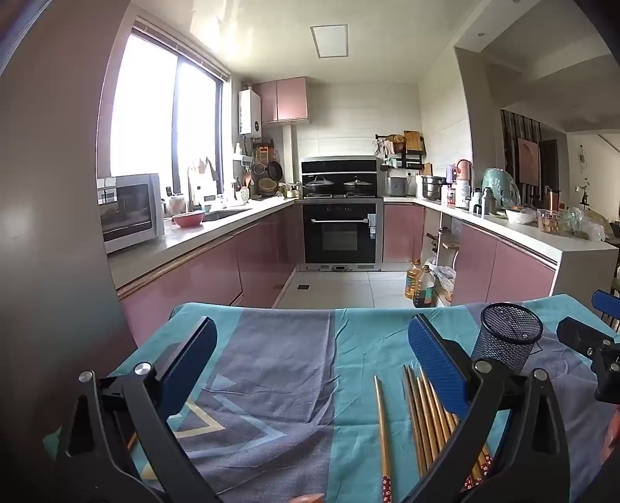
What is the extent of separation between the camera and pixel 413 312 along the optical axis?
385mm

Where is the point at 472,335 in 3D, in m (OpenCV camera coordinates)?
(0.260, 0.138, 0.304)

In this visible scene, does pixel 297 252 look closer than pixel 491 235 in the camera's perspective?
No

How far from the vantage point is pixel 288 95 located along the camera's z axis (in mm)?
2321

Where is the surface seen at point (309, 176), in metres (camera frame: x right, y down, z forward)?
(-0.022, -0.845, 2.647)

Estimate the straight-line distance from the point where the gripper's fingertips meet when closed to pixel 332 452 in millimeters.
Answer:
163

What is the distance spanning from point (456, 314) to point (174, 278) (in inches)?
29.49

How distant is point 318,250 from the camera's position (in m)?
2.50

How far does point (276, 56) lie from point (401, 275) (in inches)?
100.88

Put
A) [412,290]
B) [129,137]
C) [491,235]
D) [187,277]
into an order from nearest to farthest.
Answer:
[187,277]
[491,235]
[129,137]
[412,290]

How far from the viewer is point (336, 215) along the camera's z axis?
93.08 inches

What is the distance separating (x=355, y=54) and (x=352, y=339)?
8.194 ft

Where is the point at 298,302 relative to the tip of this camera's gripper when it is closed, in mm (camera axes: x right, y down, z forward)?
(-108, 394, 1807)

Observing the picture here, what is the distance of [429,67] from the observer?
176.1 cm

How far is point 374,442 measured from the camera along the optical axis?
17.2 cm

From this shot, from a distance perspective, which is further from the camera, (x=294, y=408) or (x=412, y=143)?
(x=412, y=143)

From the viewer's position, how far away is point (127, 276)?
465 mm

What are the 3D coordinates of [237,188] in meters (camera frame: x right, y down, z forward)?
(-0.722, -0.603, 2.201)

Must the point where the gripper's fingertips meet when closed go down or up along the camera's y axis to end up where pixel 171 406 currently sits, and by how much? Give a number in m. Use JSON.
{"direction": "down", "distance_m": 0.018}

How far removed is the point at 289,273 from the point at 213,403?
2109 millimetres

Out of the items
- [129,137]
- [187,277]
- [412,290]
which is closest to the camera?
[187,277]

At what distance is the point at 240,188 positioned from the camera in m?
2.21

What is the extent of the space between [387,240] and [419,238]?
1.106 feet

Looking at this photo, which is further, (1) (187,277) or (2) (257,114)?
(2) (257,114)

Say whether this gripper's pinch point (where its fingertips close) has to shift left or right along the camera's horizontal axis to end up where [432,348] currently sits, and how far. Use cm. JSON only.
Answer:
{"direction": "right", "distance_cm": 4.8}

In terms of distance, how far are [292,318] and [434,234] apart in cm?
178.6

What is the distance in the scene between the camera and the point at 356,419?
8.04 inches
